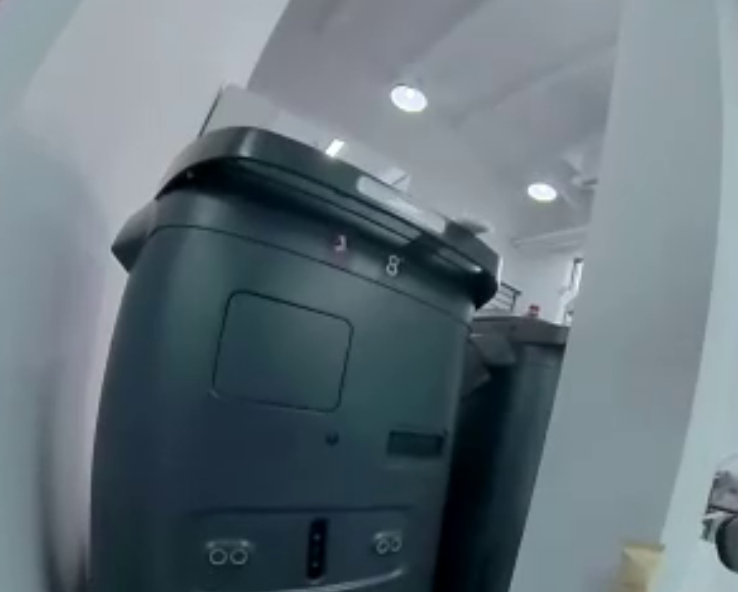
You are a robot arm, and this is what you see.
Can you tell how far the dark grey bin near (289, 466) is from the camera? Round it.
45 centimetres.
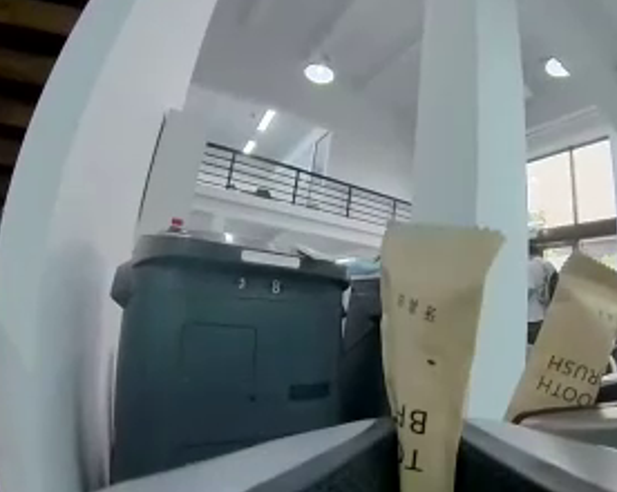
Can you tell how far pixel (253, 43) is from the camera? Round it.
504 centimetres.
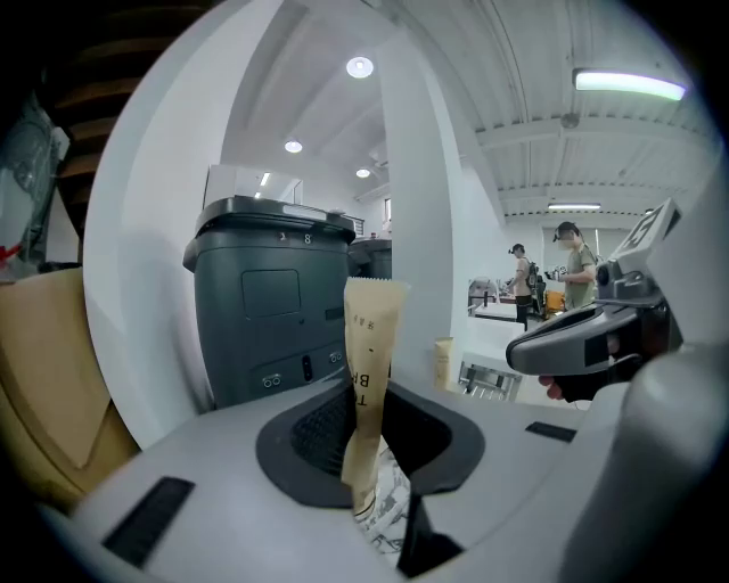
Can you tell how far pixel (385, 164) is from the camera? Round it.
500 centimetres.
